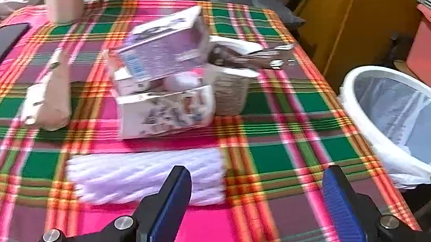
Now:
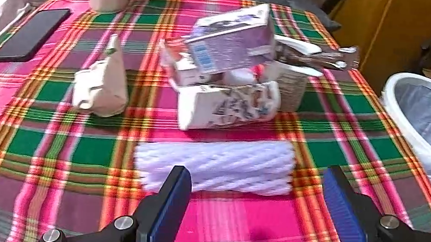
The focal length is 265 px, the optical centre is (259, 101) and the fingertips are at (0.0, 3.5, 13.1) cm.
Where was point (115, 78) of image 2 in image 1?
[56, 92]
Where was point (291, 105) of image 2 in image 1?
[231, 108]
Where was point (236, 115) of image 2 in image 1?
[169, 123]
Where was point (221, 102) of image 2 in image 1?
[149, 111]
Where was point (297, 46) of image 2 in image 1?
[236, 47]
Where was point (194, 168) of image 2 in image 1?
[122, 179]
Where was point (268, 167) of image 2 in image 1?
[195, 177]
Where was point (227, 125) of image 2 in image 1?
[163, 133]
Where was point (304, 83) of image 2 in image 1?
[245, 85]
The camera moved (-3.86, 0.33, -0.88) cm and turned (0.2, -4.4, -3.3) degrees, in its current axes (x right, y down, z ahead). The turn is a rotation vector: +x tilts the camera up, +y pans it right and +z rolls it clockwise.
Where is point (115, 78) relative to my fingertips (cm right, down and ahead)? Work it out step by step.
In image 1: (56, 92)
Lens distortion: too large to triangulate
Estimated depth: about 20.8 cm
Right of the camera: about -12.6 cm
Down from the camera: about -2.0 cm
Offset = (right, down, depth) - fingertips = (-12.6, -2.0, 20.8) - (0.0, 3.5, 13.1) = (-12.6, -5.5, 7.7) cm
Between the fingers? no
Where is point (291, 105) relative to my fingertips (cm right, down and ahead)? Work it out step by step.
In image 1: (231, 108)
Lens distortion: small
Corrected for the turn = (231, 108) rotated by (-0.2, 4.4, 3.3) degrees = (251, 108)
Disparity in x = 251 - 291 = -40 px
Pixels from centre = 251 - 259 = -8 px
Depth = (focal length * move right - pixels from centre * move ahead) / disparity = (265 * (-3.86) - (-8) * (-0.88)) / (-40) = (-1022.9 - 7.04) / (-40) = -1029.94 / (-40) = 25.7 cm
Right of the camera = (x - centre x) * depth / focal length = (291 - 259) * 25.7 / 265 = 3.1 cm
Down from the camera = (y - centre y) * depth / focal length = (105 - 101) * 25.7 / 265 = 0.4 cm
Offset = (right, down, depth) - fingertips = (3.1, 0.4, 25.7) - (0.0, 3.5, 13.1) = (3.1, -3.1, 12.6) cm
Between the fingers? no
